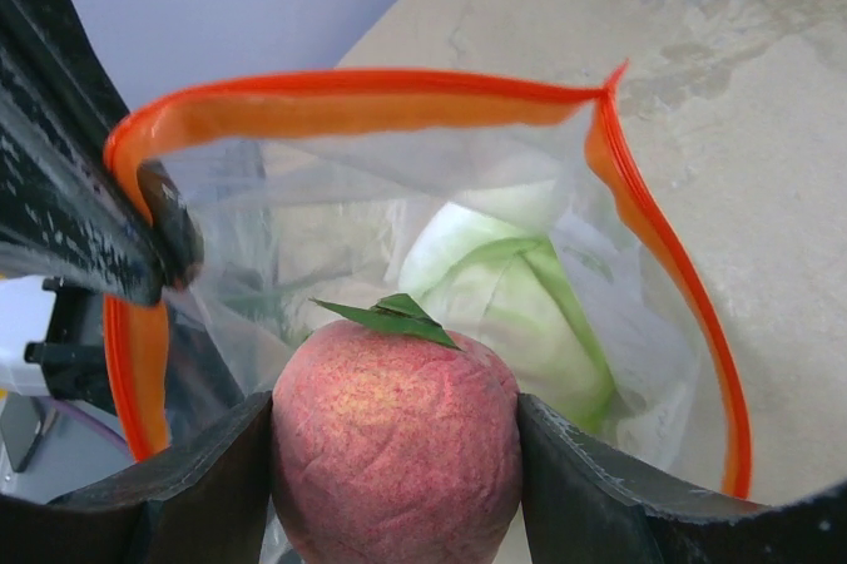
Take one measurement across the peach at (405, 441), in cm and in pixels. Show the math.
Physical size ~ 5.3 cm
Endpoints: (275, 441), (518, 441)
Size in the image = 518 - 275 = 243 px
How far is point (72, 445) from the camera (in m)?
0.618
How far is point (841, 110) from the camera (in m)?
0.232
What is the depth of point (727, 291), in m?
0.237
